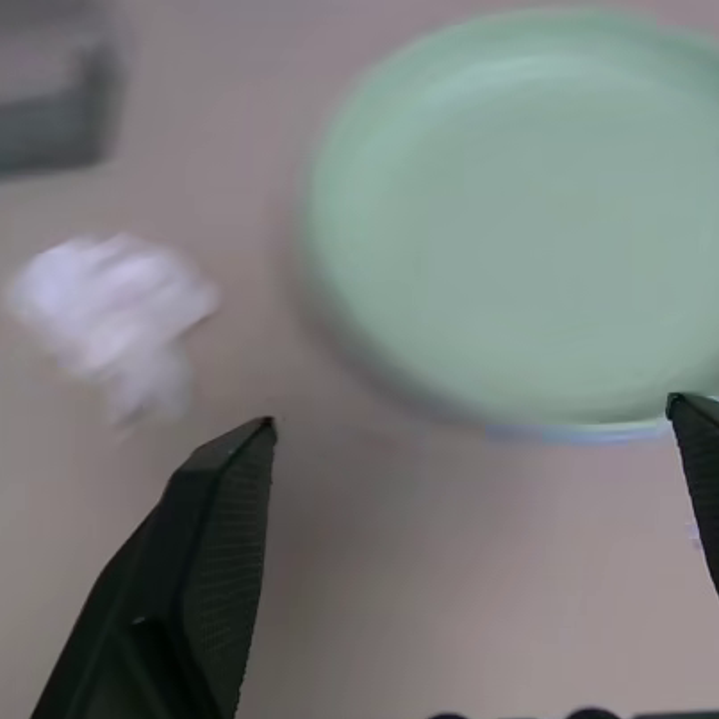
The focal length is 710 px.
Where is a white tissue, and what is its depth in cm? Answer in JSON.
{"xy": [109, 305], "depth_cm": 28.8}
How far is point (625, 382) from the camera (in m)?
0.247
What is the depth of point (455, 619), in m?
0.230
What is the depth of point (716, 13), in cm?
30.5
